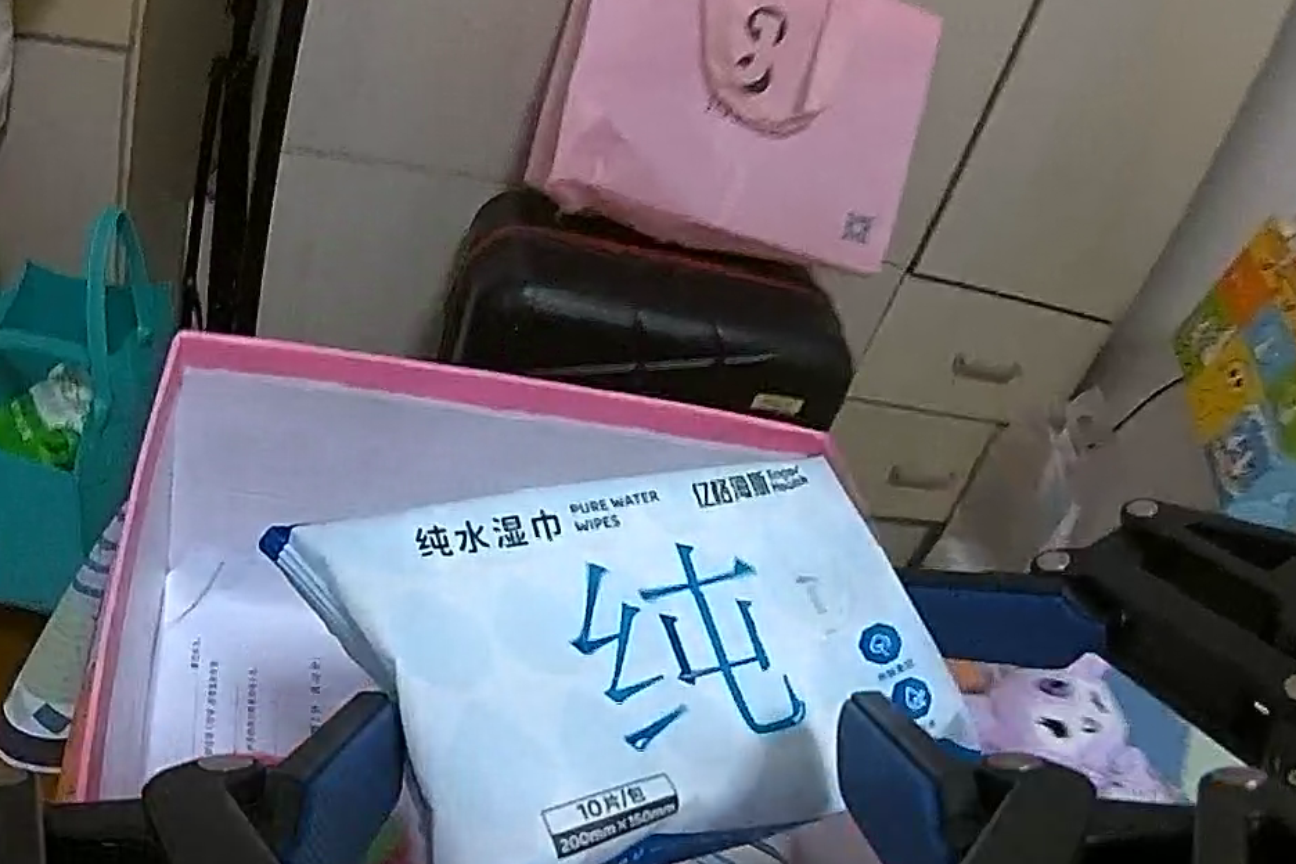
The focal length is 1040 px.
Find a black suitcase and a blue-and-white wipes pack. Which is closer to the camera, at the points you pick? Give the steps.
Black suitcase: pixel (551, 292), depth ≈ 83.6 cm
Blue-and-white wipes pack: pixel (621, 675), depth ≈ 15.8 cm
Depths: 15.8 < 83.6
Closer: blue-and-white wipes pack
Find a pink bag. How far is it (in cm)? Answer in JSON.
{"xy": [737, 99], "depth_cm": 82.8}
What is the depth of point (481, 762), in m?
0.144
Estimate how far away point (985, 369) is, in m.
1.242
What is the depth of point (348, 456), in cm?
30.1
